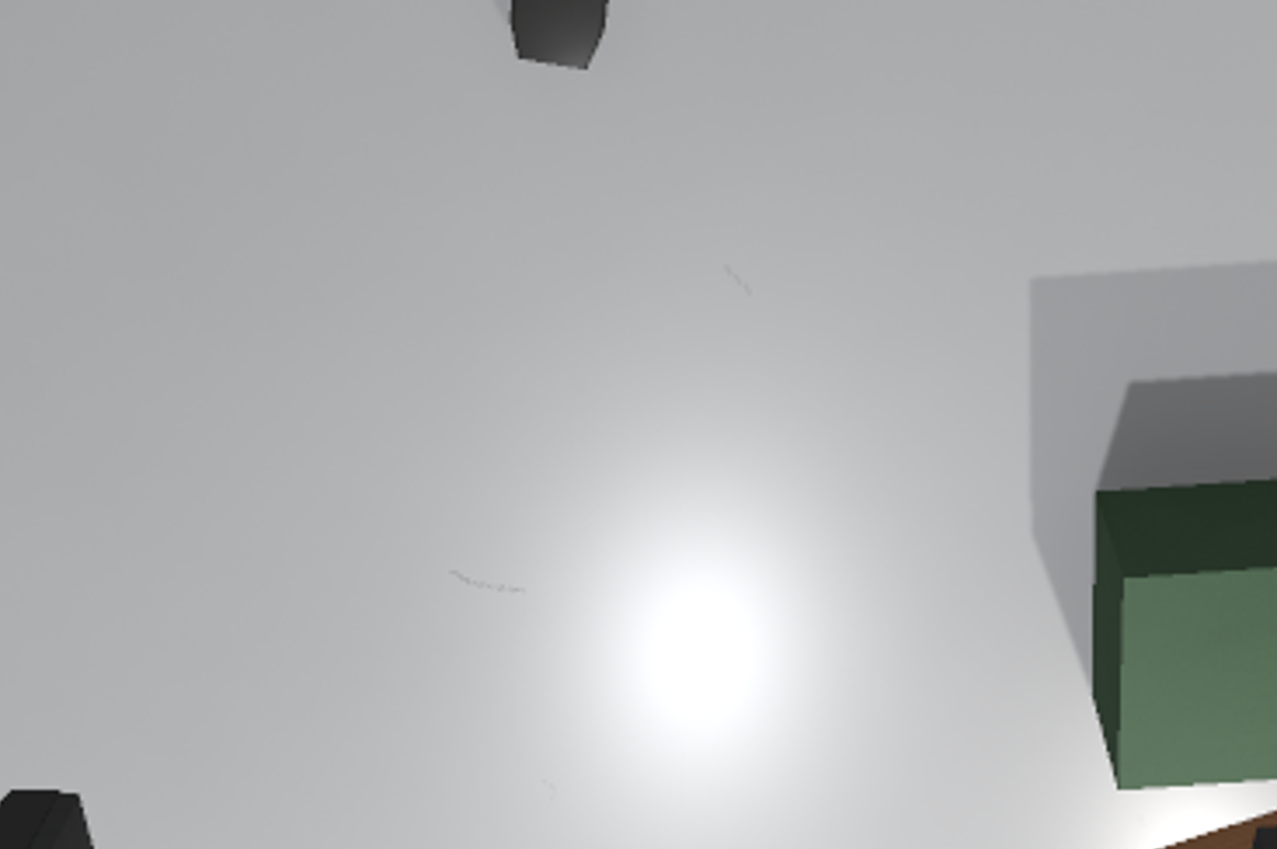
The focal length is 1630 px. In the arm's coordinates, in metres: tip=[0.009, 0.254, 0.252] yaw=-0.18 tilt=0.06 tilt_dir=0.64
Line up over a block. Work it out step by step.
Block: pixel (1226, 631)
Where the gripper would land: (717, 138)
Gap right in the picture ≈ 0.089 m
Gap up in the picture ≈ -0.078 m
Picture right, in the arm's axes = (cos(yaw), sin(yaw)) = (cos(-0.18), sin(-0.18)) = (0.984, -0.179)
Picture up, in the arm's axes = (-sin(yaw), cos(yaw)) = (0.179, 0.984)
Move = gap right × picture right + gap up × picture up = 0.089 × (0.984, -0.179) + (-0.078) × (0.179, 0.984) = (0.074, -0.093) m
Target = tip + move = (0.009, 0.254) + (0.074, -0.093) = (0.083, 0.161) m
Length of the move = √(0.074² + (-0.093)²) = 0.119 m
Lined up to begin with (within 0.02 m)? 0.119 ≥ 0.02, so no
